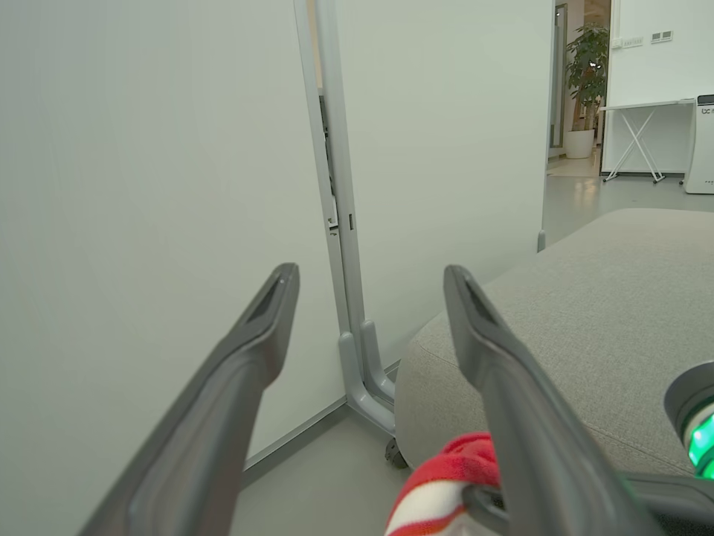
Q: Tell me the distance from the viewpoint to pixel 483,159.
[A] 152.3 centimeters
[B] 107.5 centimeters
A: B
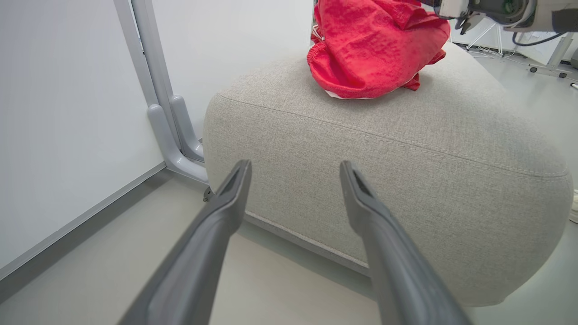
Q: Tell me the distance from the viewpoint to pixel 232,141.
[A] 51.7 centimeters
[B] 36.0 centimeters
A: B
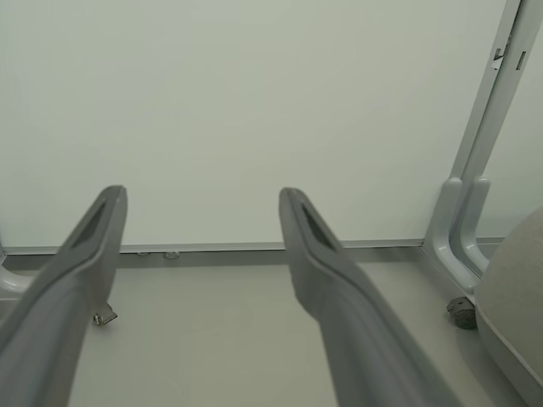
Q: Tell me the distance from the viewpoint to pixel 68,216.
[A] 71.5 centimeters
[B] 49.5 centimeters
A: A
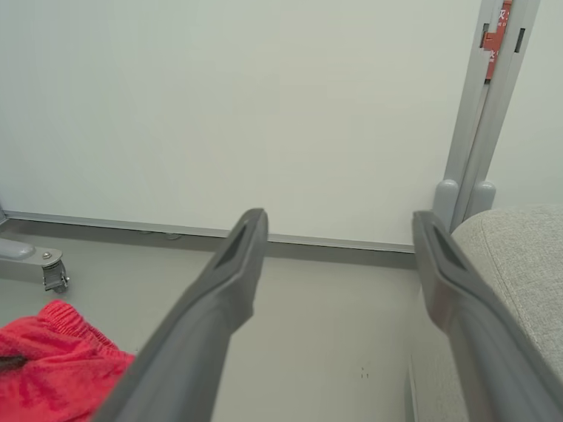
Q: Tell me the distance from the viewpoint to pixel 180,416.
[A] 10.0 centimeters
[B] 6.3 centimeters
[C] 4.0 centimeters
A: B
